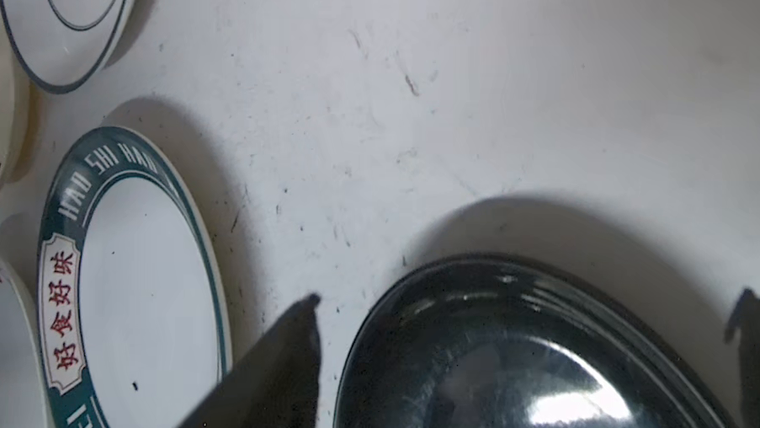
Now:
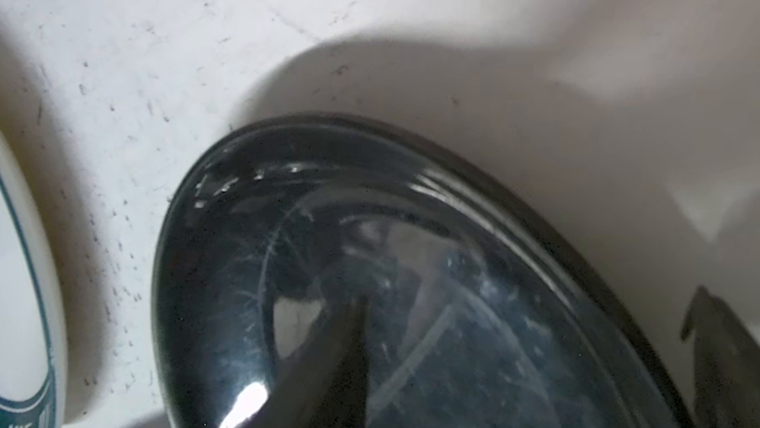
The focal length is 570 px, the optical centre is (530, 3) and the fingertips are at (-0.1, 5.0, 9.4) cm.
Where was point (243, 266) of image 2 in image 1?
[407, 374]
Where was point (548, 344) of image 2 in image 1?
out of view
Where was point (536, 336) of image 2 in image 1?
out of view
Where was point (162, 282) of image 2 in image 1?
[344, 380]
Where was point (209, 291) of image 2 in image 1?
[378, 392]
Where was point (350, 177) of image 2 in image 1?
[509, 308]
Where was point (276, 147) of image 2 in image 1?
[453, 279]
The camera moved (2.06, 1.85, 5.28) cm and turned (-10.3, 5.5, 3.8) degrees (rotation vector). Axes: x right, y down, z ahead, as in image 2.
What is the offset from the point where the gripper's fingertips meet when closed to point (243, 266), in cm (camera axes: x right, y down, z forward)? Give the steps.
Same point in image 1: (407, 374)
Lens distortion: small
With the camera's turn undone = (407, 374) rotated by (10.3, -5.5, -3.8) degrees = (383, 257)
Disparity in x = 383 - 243 = 140 px
Pixels from centre = 383 - 530 = -147 px
Depth = (focal length * move right - pixels from centre * move ahead) / disparity = (570 * 2.06 - (-147) * 5.28) / 140 = (1174.2 - (-776.16)) / 140 = 1950.36 / 140 = 13.9 cm
Right of the camera ≈ -7.0 cm
Down from the camera ≈ 6.0 cm
Offset = (right, down, depth) - fingertips = (-7.0, 6.0, 13.9) - (-0.1, 5.0, 9.4) = (-6.9, 1.0, 4.5) cm
Is that point where the fingertips would close? no
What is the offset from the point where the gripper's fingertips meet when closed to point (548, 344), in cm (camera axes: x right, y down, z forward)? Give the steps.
Same point in image 1: out of view, so can't triangulate
Estimated depth ≈ 10.2 cm
Right of the camera ≈ 0.3 cm
Down from the camera ≈ 5.7 cm
Offset = (right, down, depth) - fingertips = (0.3, 5.7, 10.2) - (-0.1, 5.0, 9.4) = (0.4, 0.7, 0.8) cm
Is that point where the fingertips would close? yes
